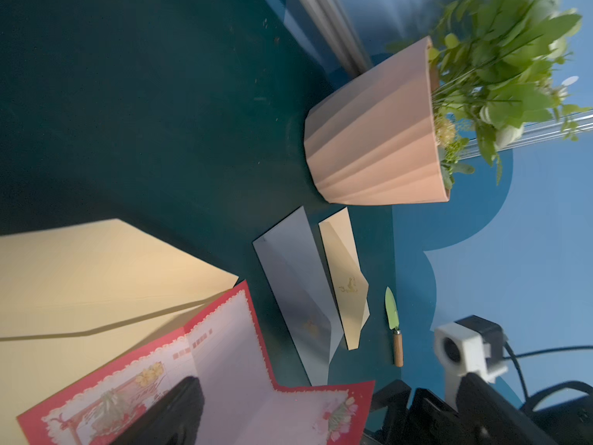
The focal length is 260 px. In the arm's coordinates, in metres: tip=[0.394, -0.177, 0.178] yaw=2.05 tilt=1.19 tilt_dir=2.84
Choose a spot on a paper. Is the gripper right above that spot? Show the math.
Paper: at (284, 248)
Where the gripper would land: (116, 341)
Gap right in the picture ≈ 0.162 m
Gap up in the picture ≈ 0.082 m
Picture right, in the arm's axes = (cos(yaw), sin(yaw)) = (cos(2.05), sin(2.05)) = (-0.461, 0.887)
Picture up, in the arm's axes = (-sin(yaw), cos(yaw)) = (-0.887, -0.461)
Move = gap right * picture right + gap up * picture up = 0.162 * (-0.461, 0.887) + 0.082 * (-0.887, -0.461) = (-0.147, 0.106) m
New position = tip + move = (0.394, -0.177) + (-0.147, 0.106) = (0.247, -0.071) m
Length of the move = sqrt((-0.147)^2 + 0.106^2) = 0.181 m
Lined up (within 0.02 m)? 0.181 >= 0.02, so no
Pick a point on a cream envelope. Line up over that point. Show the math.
Cream envelope: at (348, 282)
Where the gripper would land: (116, 341)
Gap right in the picture ≈ 0.299 m
Gap up in the picture ≈ 0.049 m
Picture right, in the arm's axes = (cos(yaw), sin(yaw)) = (cos(2.05), sin(2.05)) = (-0.461, 0.887)
Picture up, in the arm's axes = (-sin(yaw), cos(yaw)) = (-0.887, -0.461)
Move = gap right * picture right + gap up * picture up = 0.299 * (-0.461, 0.887) + 0.049 * (-0.887, -0.461) = (-0.181, 0.243) m
New position = tip + move = (0.394, -0.177) + (-0.181, 0.243) = (0.213, 0.066) m
Length of the move = sqrt((-0.181)^2 + 0.243^2) = 0.303 m
Already lined up (within 0.02 m)? 0.303 >= 0.02, so no
